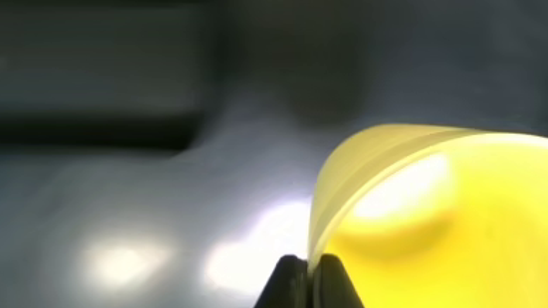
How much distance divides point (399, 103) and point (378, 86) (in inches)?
0.68

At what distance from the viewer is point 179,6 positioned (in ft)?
0.86

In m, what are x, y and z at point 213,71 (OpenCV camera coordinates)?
(-0.035, -0.049, 0.268)

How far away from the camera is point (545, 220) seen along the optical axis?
0.12 m

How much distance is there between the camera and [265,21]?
0.27m

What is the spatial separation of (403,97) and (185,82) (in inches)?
5.20

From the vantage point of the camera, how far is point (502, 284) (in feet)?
0.44

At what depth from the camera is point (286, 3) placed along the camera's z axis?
0.872 ft

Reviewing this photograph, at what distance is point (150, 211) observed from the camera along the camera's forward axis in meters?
0.27

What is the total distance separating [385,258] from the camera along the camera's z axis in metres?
0.16

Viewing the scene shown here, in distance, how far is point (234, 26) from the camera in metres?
0.27

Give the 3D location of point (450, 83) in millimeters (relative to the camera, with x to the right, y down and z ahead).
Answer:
(109, -44, 279)

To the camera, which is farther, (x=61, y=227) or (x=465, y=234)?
(x=61, y=227)

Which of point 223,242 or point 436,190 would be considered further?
point 223,242

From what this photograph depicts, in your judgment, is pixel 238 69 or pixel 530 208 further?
pixel 238 69

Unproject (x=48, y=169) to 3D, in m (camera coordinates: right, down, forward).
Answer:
(-0.131, 0.009, 0.268)

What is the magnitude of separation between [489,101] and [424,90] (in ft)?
0.14

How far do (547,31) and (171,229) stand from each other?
0.860 feet

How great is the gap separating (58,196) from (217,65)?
0.12 m

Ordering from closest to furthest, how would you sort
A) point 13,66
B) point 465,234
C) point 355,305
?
point 355,305, point 465,234, point 13,66

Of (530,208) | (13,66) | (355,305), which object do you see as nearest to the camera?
(355,305)

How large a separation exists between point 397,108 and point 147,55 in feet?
0.50

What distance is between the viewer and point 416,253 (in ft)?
0.53
